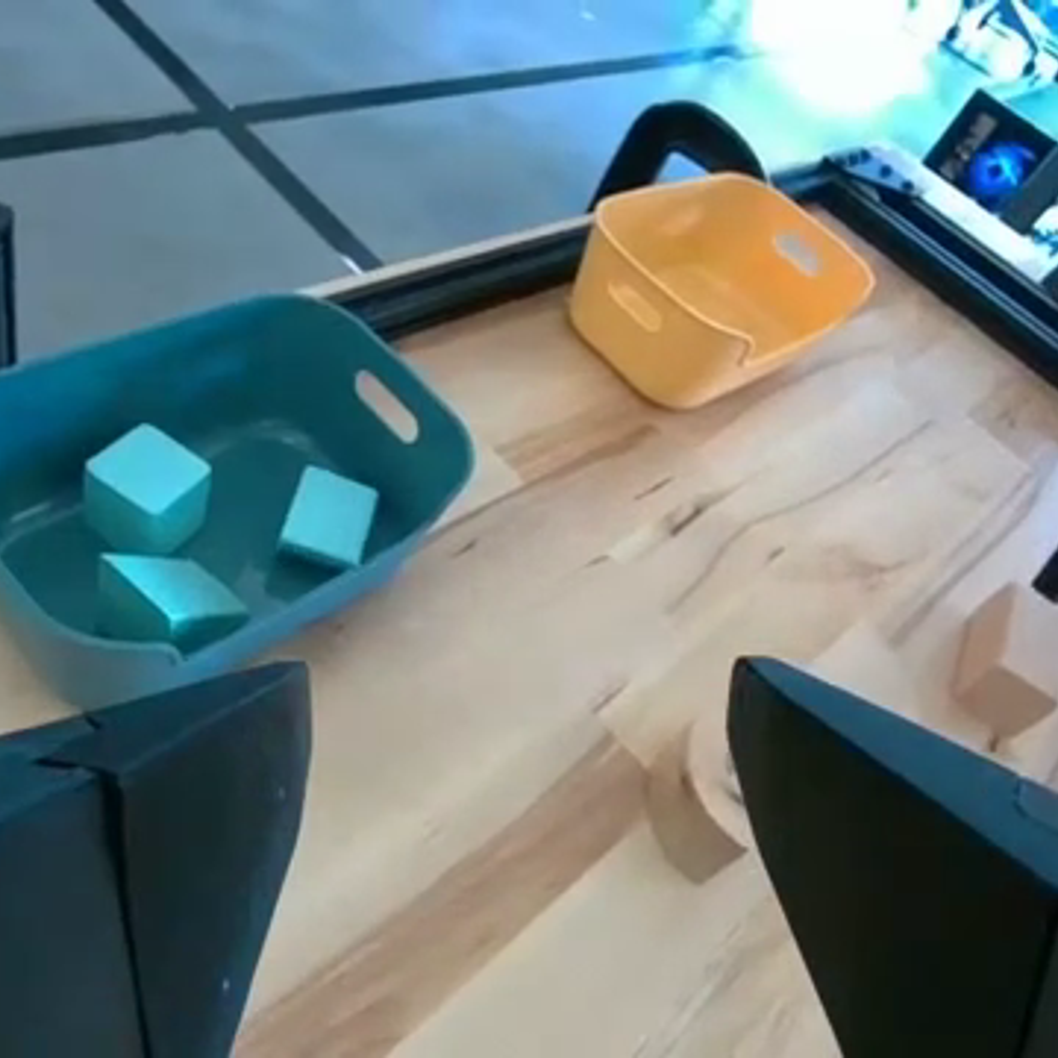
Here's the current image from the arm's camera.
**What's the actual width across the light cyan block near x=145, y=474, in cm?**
Around 4.0 cm across.

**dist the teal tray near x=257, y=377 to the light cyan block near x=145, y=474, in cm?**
The distance is about 6.8 cm.

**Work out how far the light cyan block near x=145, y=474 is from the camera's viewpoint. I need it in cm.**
I'd estimate 30.8 cm.

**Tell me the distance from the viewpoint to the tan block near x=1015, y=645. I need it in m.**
Somewhere near 0.399 m.

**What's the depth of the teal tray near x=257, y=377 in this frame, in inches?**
Close to 14.0 in.

